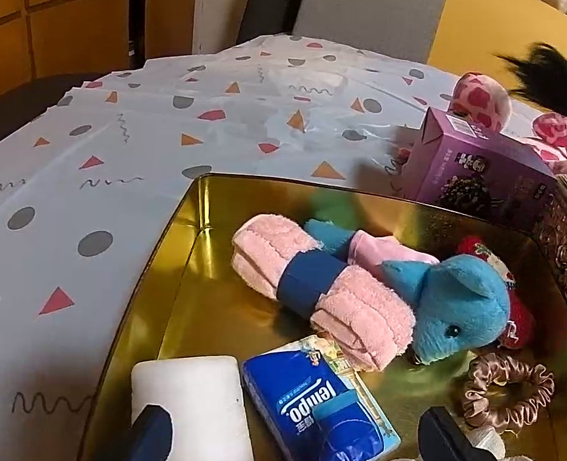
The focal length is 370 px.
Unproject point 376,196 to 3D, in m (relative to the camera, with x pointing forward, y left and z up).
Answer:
(0.267, -0.067, 0.026)

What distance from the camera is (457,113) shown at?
356 millimetres

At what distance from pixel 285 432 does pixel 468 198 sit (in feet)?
0.77

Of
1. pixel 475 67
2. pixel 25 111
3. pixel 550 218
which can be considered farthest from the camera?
pixel 475 67

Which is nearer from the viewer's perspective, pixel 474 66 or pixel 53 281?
pixel 53 281

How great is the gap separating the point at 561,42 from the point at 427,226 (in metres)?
0.92

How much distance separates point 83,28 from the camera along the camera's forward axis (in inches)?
32.12

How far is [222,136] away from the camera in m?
0.41

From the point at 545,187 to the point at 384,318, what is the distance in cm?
20.1

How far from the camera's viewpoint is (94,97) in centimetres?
50.3

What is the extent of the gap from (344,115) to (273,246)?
325 millimetres

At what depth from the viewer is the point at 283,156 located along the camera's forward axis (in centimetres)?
38.7

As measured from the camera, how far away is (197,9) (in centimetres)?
127.3

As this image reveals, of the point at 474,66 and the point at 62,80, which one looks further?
the point at 474,66

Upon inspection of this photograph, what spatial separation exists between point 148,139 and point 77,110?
7.33 inches

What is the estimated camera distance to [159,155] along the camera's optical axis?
1.245ft

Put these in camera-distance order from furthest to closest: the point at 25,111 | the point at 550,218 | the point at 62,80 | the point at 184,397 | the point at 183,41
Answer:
the point at 183,41 → the point at 62,80 → the point at 25,111 → the point at 550,218 → the point at 184,397

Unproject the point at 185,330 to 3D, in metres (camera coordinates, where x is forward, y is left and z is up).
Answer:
(0.223, 0.062, -0.061)

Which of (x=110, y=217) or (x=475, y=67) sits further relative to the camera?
(x=475, y=67)

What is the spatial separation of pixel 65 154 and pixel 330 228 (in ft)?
1.07

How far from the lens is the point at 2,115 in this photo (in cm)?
49.8

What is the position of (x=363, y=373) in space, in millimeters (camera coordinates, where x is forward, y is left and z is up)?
(208, -48, -85)

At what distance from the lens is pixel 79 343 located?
0.671ft
